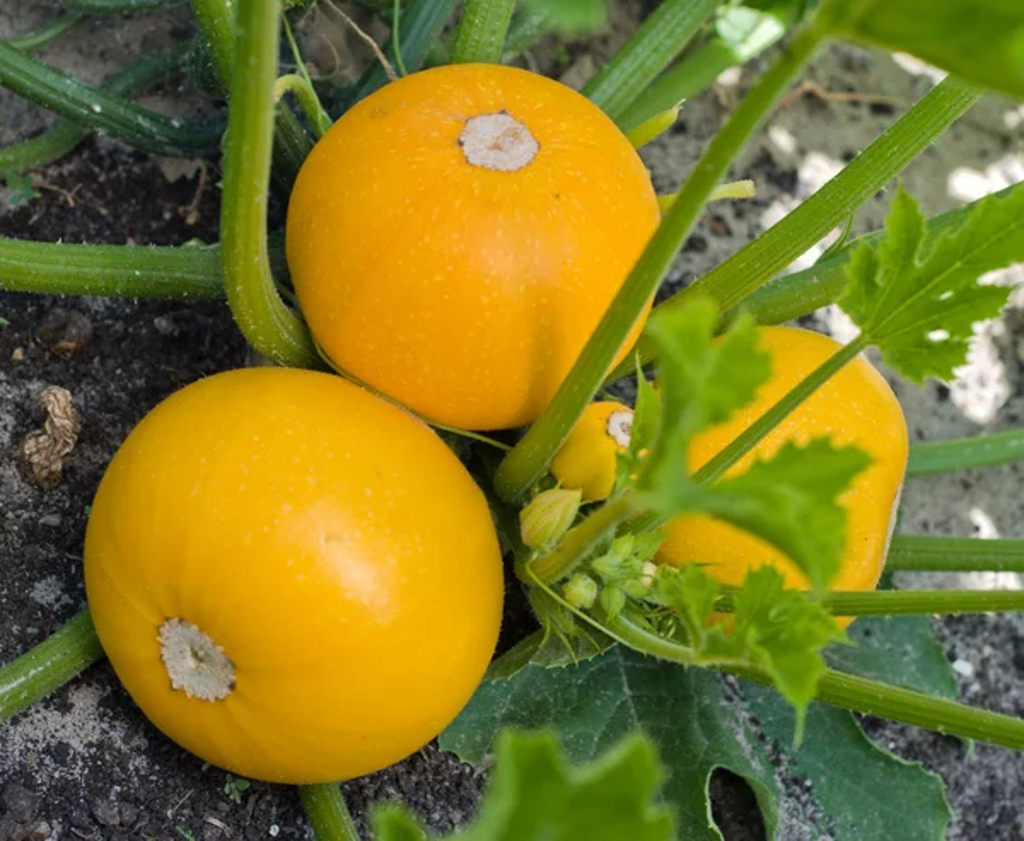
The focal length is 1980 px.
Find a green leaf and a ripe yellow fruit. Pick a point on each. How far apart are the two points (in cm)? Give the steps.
Green leaf: at (755, 628), depth ~ 51.9 cm
Ripe yellow fruit: at (294, 577), depth ~ 56.7 cm
Gap across the image ~ 12.7 cm
Depth gap = 56.7 - 51.9 = 4.8 cm
Straight-line distance = sqrt(gap across the image**2 + depth gap**2) = sqrt(12.7**2 + 4.8**2) = 13.6 cm
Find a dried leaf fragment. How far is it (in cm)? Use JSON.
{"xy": [52, 437], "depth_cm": 66.7}
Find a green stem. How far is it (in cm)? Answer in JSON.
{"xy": [645, 277], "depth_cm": 53.1}
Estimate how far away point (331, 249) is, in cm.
60.2
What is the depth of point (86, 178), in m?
0.746
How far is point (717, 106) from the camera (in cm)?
89.9
